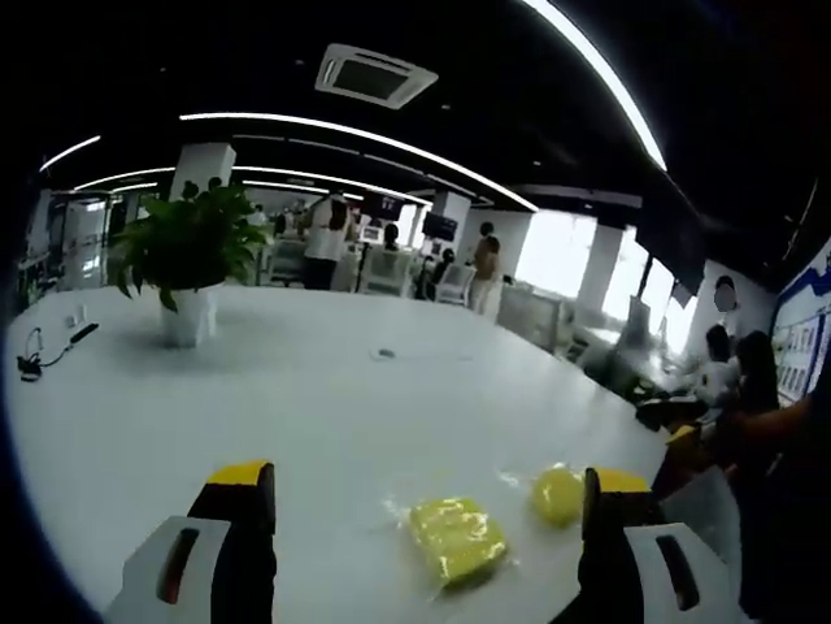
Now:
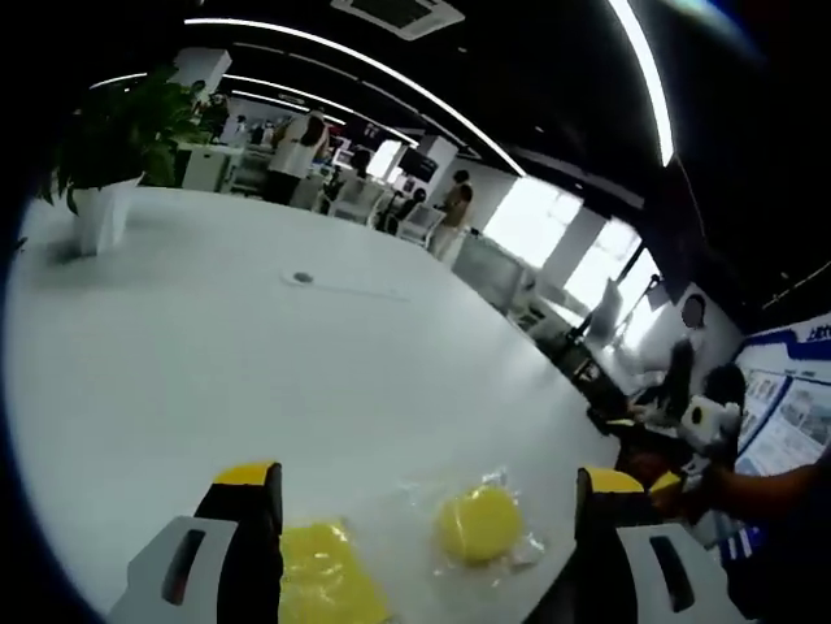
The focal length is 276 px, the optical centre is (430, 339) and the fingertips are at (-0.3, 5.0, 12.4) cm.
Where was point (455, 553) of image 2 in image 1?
[543, 516]
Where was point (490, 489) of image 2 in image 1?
[561, 471]
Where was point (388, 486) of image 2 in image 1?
[492, 479]
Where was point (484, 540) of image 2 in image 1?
[563, 503]
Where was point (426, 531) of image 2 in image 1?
[520, 503]
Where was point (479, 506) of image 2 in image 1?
[558, 479]
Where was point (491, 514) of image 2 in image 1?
[566, 484]
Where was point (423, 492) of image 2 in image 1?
[516, 482]
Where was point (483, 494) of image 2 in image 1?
[558, 473]
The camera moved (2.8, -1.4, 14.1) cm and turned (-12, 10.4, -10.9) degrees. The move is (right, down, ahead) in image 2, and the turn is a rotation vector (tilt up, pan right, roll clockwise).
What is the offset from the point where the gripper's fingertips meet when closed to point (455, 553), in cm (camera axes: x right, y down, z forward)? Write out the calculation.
Same point in image 1: (543, 516)
Lens distortion: large, but it has little effect on this depth
With the camera's turn undone = (543, 516) rotated by (12, -10.4, 10.9) degrees = (455, 449)
Parallax in y = 449 − 553 = -104 px
Pixels from centre = 449 − 339 = 110 px
Depth = (focal length × move down − pixels from centre × move ahead) ÷ parallax = (276 × (-1.4) − 110 × 14.1) ÷ (-104) = (-386.4 − 1551) ÷ (-104) = -1937.4 ÷ (-104) = 18.6 cm
Right of the camera ≈ 2.2 cm
Down from the camera ≈ 18.4 cm
From the fingertips = (right, down, depth) − fingertips = (2.2, 18.4, 18.6) − (-0.3, 5.0, 12.4) = (2.5, 13.4, 6.2) cm
Between the fingers? no
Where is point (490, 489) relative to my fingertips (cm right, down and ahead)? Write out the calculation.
Same point in image 1: (561, 471)
Lens distortion: too large to triangulate
Estimated depth ≈ 23.3 cm
Right of the camera ≈ 5.8 cm
Down from the camera ≈ 14.3 cm
From the fingertips = (right, down, depth) − fingertips = (5.8, 14.3, 23.3) − (-0.3, 5.0, 12.4) = (6.1, 9.3, 10.9) cm
Between the fingers? no
